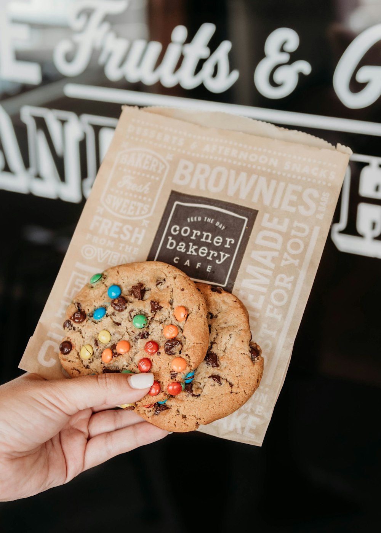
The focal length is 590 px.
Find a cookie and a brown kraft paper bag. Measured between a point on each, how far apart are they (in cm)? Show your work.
Cookie: at (137, 325), depth ≈ 36.8 cm
Brown kraft paper bag: at (208, 229), depth ≈ 40.1 cm
Gap across the image ≈ 7.7 cm
Depth gap = 40.1 − 36.8 = 3.3 cm
Total distance = √(gap across the image² + depth gap²) = √(7.7² + 3.3²) = 8.4 cm
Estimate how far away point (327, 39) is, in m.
0.419
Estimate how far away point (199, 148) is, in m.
0.411
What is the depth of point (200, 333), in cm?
36.4
